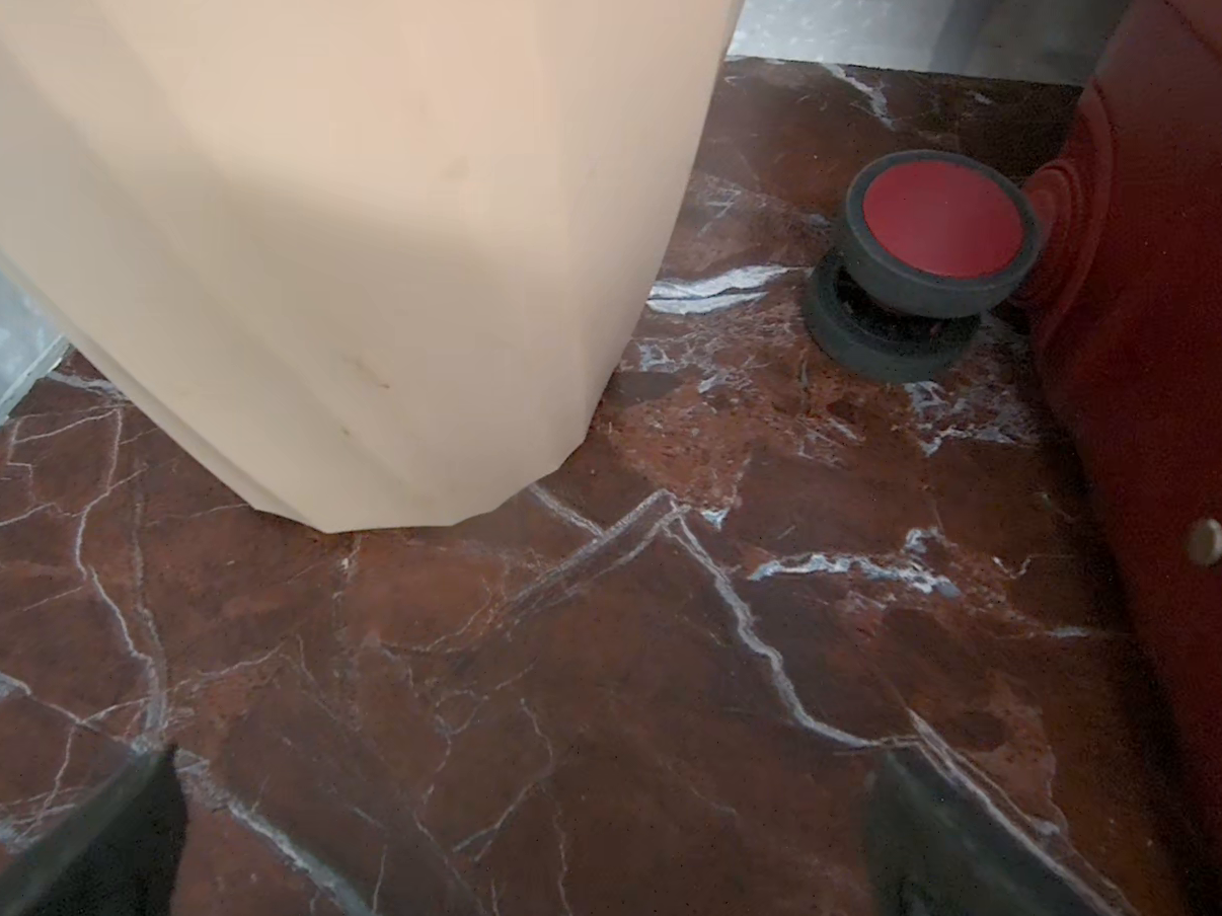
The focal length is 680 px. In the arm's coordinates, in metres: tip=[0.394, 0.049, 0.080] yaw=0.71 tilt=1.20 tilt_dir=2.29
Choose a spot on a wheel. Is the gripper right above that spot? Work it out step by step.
Wheel: at (892, 348)
Spot straight below the gripper: (529, 883)
Offset right in the image ≈ 0.121 m
Offset up in the image ≈ 0.135 m
Image right, in the arm's axes = (cos(yaw), sin(yaw)) = (cos(0.71), sin(0.71)) = (0.758, 0.652)
Image up, in the arm's axes = (-sin(yaw), cos(yaw)) = (-0.652, 0.758)
Move = offset right × image right + offset up × image up = 0.121 × (0.758, 0.652) + 0.135 × (-0.652, 0.758) = (0.004, 0.181) m
Goal = tip + move = (0.394, 0.049) + (0.004, 0.181) = (0.398, 0.230) m
Distance to move = √(0.004² + 0.181²) = 0.181 m
Lined up (within 0.02 m)? 0.181 ≥ 0.02, so no
